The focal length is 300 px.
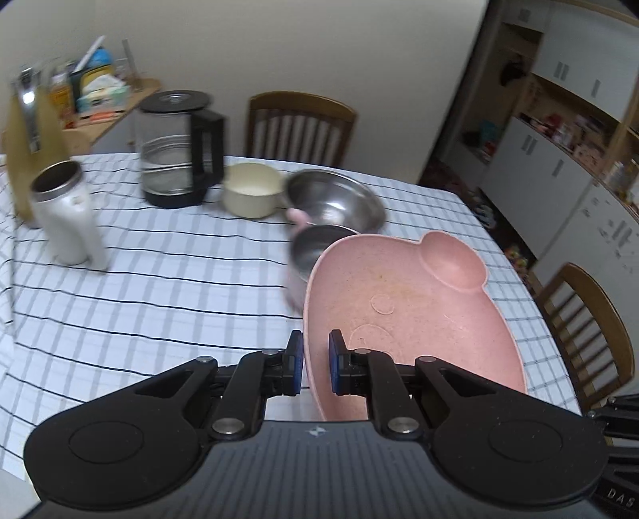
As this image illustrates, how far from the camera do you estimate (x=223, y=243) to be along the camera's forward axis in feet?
1.430

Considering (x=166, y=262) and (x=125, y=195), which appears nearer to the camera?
(x=166, y=262)

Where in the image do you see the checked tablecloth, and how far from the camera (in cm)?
(168, 296), 34.9 cm

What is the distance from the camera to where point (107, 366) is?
0.262 meters

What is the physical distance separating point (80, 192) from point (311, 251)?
12.68 inches

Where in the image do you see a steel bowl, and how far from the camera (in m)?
(336, 200), 0.558 m

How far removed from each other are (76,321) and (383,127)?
1.337 metres

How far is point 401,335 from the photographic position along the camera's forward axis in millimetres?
180

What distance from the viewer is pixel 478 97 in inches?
95.07

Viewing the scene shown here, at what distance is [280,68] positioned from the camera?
0.992 meters

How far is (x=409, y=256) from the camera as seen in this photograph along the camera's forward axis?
0.671 feet

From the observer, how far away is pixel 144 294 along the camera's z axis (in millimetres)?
340

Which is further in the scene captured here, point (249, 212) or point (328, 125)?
point (328, 125)

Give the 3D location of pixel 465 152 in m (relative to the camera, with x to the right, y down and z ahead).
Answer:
(1.527, -1.180, 2.636)

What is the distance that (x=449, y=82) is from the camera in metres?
1.082

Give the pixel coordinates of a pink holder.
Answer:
(316, 248)

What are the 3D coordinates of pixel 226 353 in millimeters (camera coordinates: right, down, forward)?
(-102, 97, 318)

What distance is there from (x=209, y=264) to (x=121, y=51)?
3.617ft

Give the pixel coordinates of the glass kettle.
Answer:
[178,148]

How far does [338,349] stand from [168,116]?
414mm

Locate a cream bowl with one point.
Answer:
(252, 190)

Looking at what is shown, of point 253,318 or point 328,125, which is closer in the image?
point 253,318
